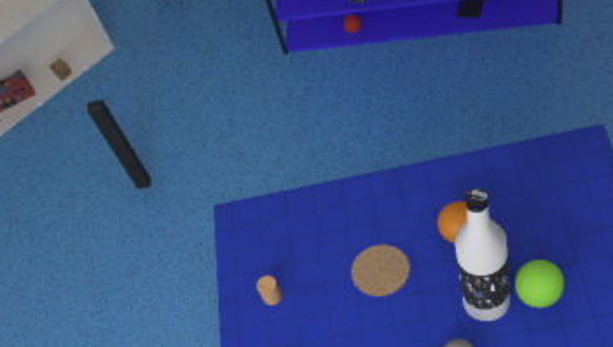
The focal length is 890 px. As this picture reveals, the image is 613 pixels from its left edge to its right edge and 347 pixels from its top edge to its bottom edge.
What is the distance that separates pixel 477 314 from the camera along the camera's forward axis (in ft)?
4.671

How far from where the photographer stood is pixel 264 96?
2.934m

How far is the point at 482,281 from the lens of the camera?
1331 millimetres

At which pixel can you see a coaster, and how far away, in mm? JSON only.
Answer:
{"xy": [379, 271], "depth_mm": 1530}

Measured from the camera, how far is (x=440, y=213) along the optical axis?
1514 millimetres

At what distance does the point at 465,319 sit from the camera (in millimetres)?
1443

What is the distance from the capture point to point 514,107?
2.684 meters

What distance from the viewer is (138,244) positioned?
268.1 centimetres

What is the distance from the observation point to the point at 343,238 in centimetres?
159.3
